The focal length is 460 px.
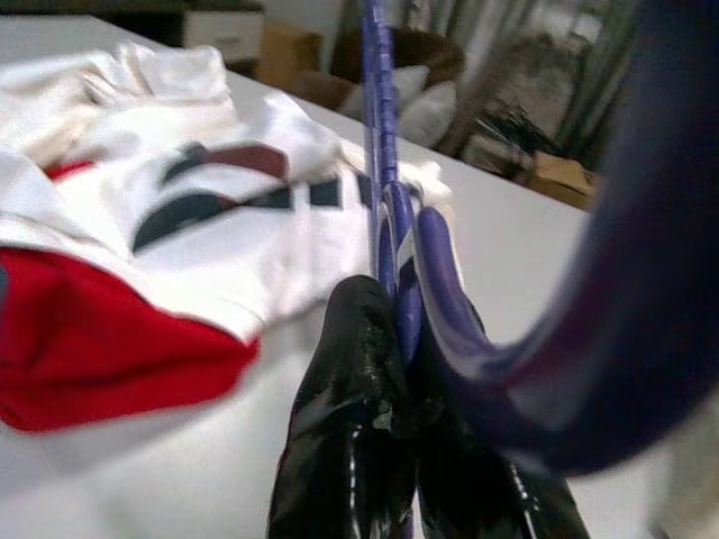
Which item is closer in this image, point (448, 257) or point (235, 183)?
point (448, 257)

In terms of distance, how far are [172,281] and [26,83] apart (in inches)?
9.89

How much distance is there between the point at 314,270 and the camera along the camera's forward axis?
0.997 ft

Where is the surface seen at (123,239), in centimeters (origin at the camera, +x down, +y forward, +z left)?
(-1.3, 25.5, 13.3)

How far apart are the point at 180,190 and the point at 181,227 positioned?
2.8 centimetres

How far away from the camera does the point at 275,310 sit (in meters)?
0.280

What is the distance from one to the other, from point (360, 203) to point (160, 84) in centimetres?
23.9

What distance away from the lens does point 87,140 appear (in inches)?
13.79

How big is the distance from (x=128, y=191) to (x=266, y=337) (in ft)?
0.405

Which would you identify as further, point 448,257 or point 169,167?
point 169,167

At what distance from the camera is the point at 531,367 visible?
6.2 centimetres

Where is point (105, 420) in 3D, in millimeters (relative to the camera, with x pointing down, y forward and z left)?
(76, 218, 122)

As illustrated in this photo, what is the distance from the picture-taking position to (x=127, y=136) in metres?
0.361

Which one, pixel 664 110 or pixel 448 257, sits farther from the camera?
pixel 448 257

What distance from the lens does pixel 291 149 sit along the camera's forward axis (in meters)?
0.321

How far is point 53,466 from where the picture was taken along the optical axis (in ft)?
0.653

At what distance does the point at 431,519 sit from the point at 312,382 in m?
0.028

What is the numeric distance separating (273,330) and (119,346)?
0.331 ft

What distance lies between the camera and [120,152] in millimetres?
345

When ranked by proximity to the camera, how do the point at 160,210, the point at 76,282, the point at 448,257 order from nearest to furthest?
1. the point at 448,257
2. the point at 76,282
3. the point at 160,210

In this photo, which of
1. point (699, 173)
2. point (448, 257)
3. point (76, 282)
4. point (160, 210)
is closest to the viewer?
point (699, 173)

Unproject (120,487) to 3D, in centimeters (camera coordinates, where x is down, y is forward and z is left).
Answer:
(9.9, 20.0, 10.5)

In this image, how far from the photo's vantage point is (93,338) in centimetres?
20.8
